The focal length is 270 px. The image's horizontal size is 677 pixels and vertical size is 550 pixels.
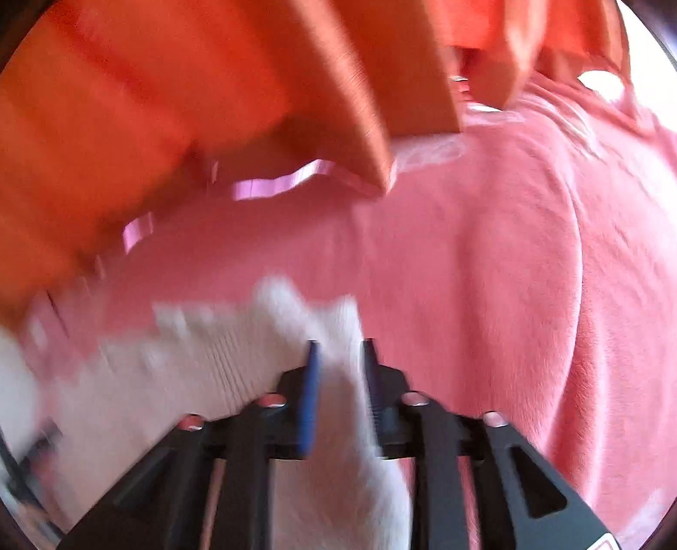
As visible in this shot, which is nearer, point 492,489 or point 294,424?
point 492,489

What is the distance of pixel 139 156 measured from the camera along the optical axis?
0.877ft

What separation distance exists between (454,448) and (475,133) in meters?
0.302

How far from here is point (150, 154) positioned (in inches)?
10.84

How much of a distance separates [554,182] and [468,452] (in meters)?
0.231

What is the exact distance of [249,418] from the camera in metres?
0.068

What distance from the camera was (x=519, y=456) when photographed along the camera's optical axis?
4.9 centimetres

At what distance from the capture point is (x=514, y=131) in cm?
22.0

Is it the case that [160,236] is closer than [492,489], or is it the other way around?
[492,489]

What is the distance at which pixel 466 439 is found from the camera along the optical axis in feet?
0.199

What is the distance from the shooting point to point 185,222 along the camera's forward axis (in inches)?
13.74

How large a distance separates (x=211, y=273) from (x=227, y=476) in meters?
0.252

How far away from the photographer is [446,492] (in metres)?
0.041

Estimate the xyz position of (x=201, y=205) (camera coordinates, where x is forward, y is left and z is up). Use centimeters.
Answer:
(35.8, 20.6, 10.7)

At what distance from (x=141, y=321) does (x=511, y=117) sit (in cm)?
52.2

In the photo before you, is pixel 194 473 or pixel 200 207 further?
pixel 200 207

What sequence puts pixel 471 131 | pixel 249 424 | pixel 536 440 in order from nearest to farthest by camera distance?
1. pixel 249 424
2. pixel 536 440
3. pixel 471 131

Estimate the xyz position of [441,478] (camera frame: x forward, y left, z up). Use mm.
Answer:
(45, -24, -46)

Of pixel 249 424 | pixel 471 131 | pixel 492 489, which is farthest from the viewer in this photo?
pixel 471 131

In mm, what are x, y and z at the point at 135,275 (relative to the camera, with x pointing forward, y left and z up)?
(335, 319, 2)

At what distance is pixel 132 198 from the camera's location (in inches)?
12.79

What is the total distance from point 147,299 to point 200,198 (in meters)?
0.177

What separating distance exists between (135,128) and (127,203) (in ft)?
0.483
